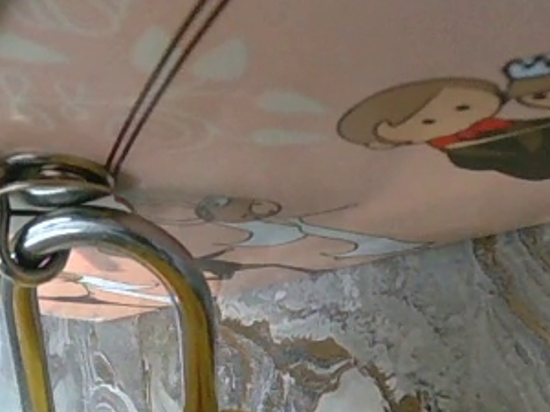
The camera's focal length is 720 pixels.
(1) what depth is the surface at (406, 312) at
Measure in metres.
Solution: approx. 0.104 m
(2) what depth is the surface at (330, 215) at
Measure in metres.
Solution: approx. 0.089 m
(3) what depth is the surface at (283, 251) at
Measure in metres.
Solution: approx. 0.106 m
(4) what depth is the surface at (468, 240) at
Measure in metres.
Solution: approx. 0.098 m
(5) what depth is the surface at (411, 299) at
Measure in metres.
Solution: approx. 0.104 m
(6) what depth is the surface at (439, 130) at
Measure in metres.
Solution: approx. 0.065 m
